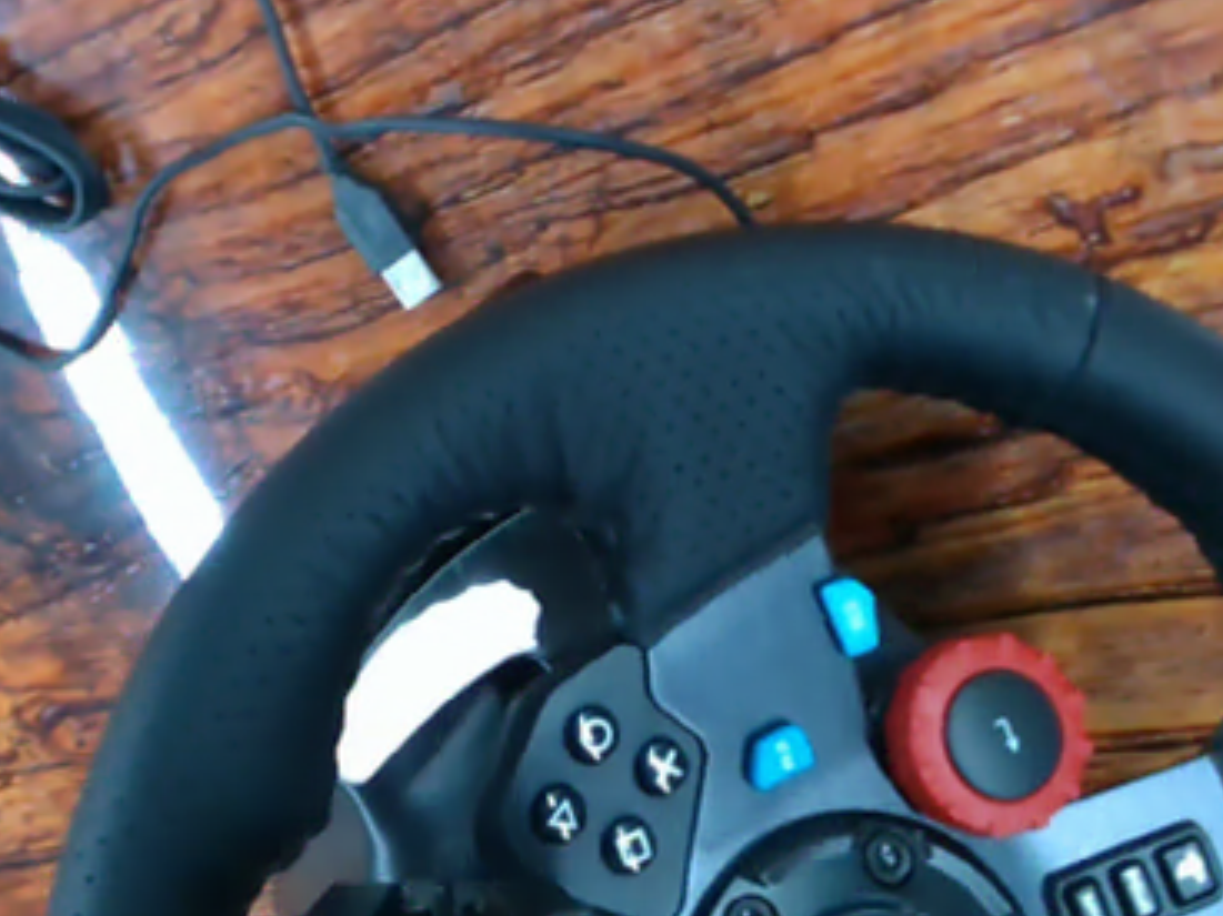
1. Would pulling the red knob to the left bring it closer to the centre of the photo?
Yes
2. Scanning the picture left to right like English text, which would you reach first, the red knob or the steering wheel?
The steering wheel
